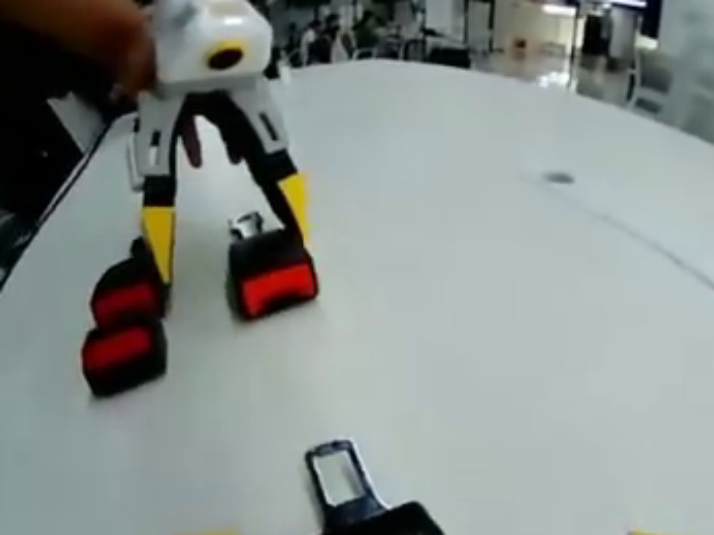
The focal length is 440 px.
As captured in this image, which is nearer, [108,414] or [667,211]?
[108,414]

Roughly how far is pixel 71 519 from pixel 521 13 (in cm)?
684.2

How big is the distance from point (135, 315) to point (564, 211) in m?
0.349

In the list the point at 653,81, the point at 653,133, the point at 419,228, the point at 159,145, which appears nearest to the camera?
the point at 159,145

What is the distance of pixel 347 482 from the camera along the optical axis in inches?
6.04

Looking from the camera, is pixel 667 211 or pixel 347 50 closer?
pixel 667 211

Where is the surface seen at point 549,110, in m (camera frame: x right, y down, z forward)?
(0.357, -0.320, 0.751)

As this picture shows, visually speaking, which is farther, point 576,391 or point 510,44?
point 510,44

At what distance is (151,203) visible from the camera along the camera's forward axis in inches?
10.31

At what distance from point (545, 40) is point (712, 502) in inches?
259.34

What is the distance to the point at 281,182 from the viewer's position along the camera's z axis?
0.290 metres

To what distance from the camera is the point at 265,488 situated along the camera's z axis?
0.161 m

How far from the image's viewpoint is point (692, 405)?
167mm

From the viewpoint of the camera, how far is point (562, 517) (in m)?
0.134

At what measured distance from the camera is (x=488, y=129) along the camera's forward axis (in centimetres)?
60.7

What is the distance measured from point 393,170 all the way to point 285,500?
0.372 metres

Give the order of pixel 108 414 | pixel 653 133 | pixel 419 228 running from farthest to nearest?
pixel 653 133, pixel 419 228, pixel 108 414

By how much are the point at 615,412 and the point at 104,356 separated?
0.268 metres

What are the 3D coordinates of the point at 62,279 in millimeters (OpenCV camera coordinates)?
(-285, -3, 352)

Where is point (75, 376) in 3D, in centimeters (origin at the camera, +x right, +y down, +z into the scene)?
(-18.5, 5.9, 23.3)

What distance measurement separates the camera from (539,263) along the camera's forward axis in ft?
0.946

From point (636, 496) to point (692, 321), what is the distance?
0.495ft

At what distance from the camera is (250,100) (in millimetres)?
288
